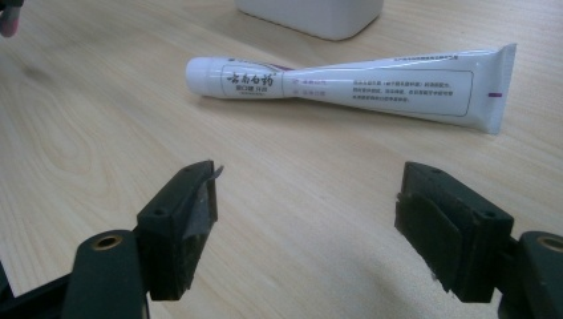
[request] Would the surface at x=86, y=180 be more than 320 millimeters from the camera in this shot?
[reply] Nope
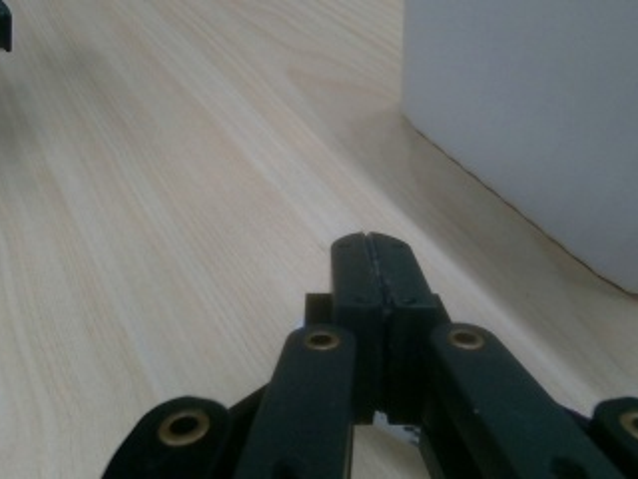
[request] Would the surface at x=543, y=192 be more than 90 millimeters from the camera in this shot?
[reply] Yep
